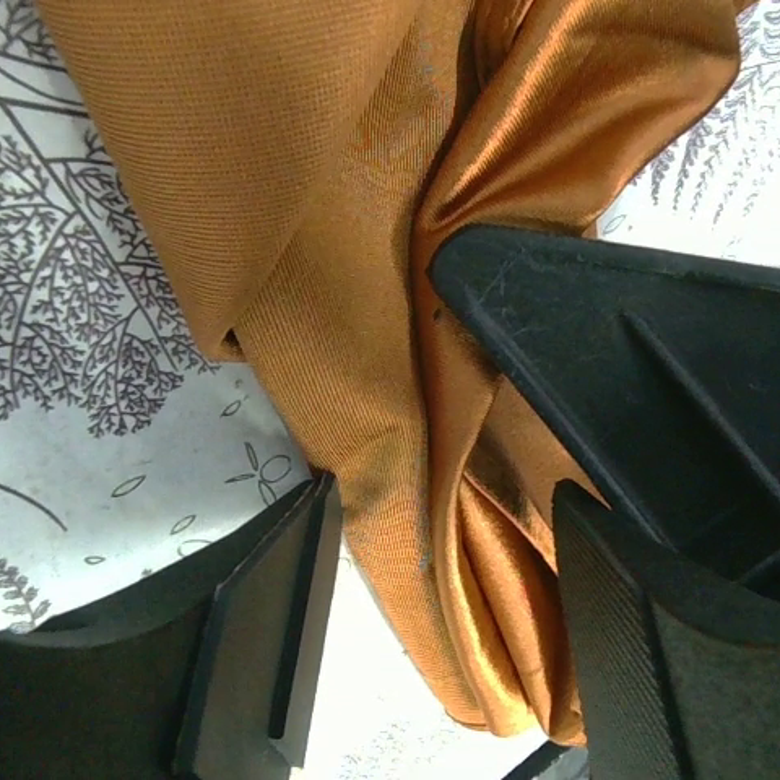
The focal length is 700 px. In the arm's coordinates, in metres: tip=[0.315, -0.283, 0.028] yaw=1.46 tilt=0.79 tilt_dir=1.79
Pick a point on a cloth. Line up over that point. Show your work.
Cloth: pixel (327, 130)
Going straight down, the gripper lands at: (438, 485)
Gap right in the image ≈ -0.020 m
Gap up in the image ≈ 0.077 m
Image right, in the arm's axes = (cos(yaw), sin(yaw)) = (cos(1.46), sin(1.46)) = (0.111, 0.994)
Image up, in the arm's axes = (-sin(yaw), cos(yaw)) = (-0.994, 0.111)
Move = gap right × image right + gap up × image up = -0.020 × (0.111, 0.994) + 0.077 × (-0.994, 0.111) = (-0.079, -0.011) m
Target = tip + move = (0.315, -0.283) + (-0.079, -0.011) = (0.236, -0.294) m
Length of the move = √((-0.079)² + (-0.011)²) = 0.080 m
Lined up already (within 0.02 m)? 0.080 ≥ 0.02, so no
